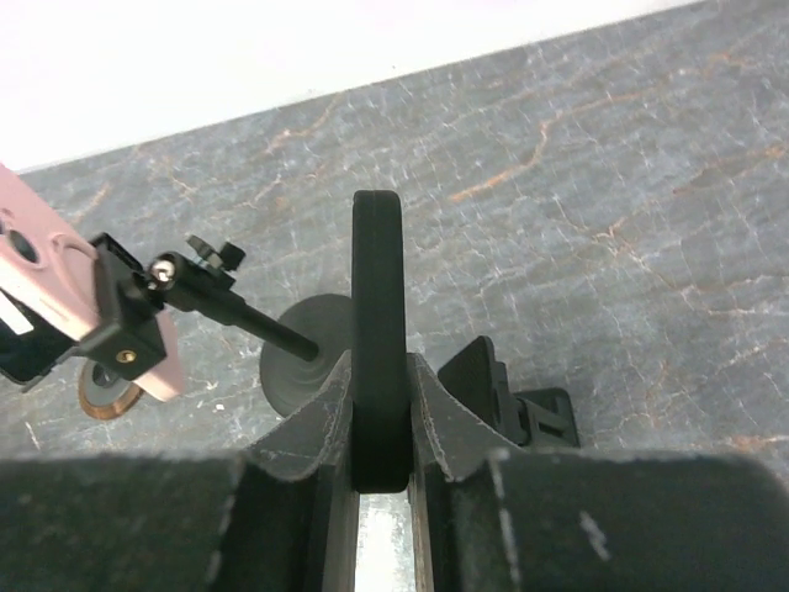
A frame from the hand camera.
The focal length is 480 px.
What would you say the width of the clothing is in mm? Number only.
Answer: Can't see any clothing
